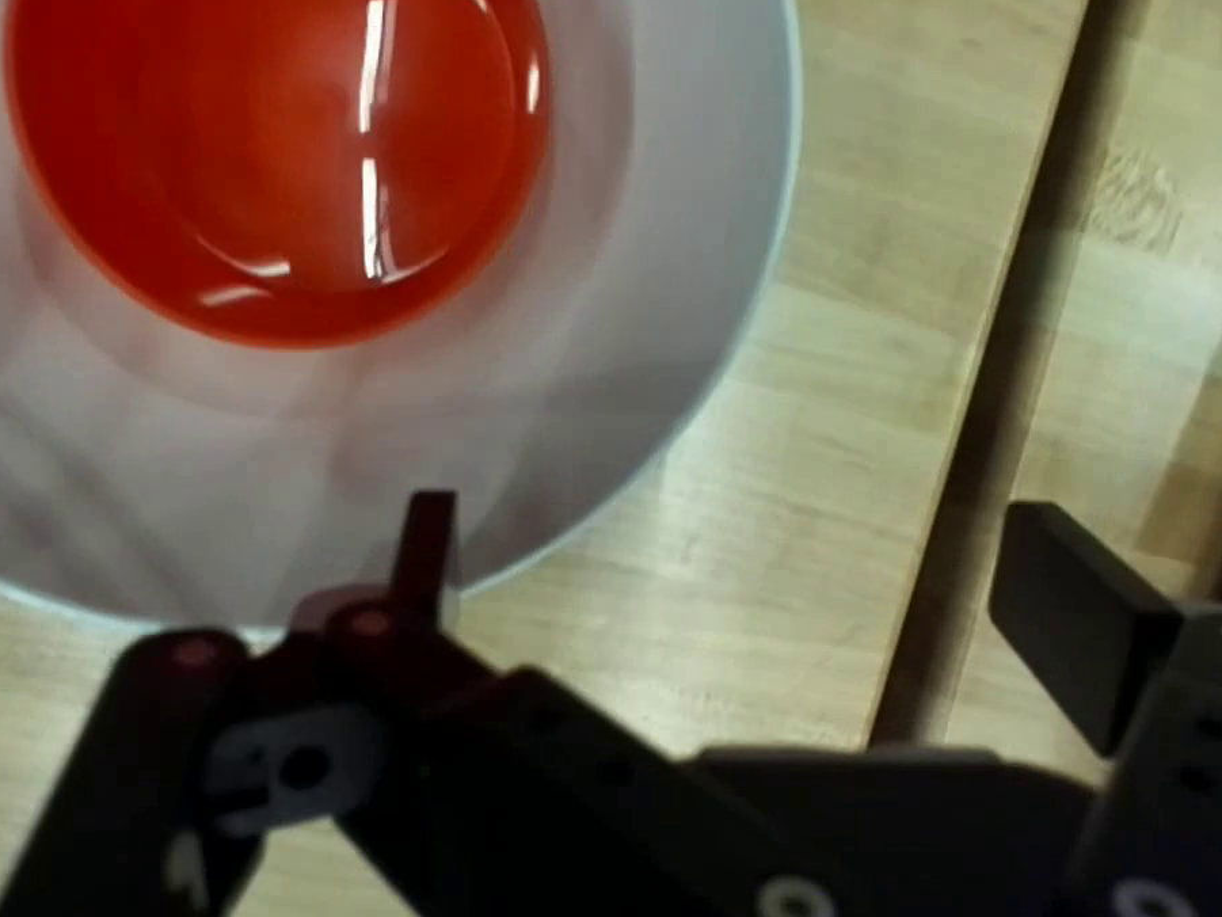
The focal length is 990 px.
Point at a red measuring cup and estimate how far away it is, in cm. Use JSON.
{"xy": [280, 144], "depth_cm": 22.4}
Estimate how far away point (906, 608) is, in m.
0.27
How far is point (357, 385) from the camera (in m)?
0.22
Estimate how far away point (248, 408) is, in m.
0.21
